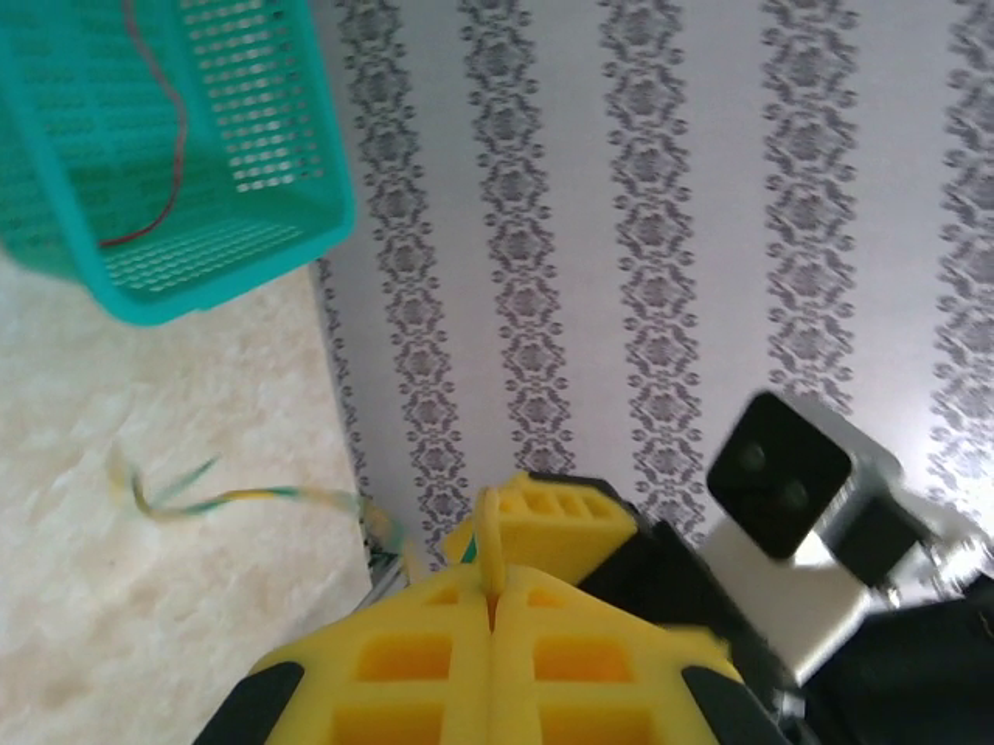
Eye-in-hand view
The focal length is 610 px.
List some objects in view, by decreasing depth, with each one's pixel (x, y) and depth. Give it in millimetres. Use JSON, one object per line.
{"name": "red wire", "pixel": [134, 33], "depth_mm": 439}
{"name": "teal plastic basket", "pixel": [87, 132], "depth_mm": 402}

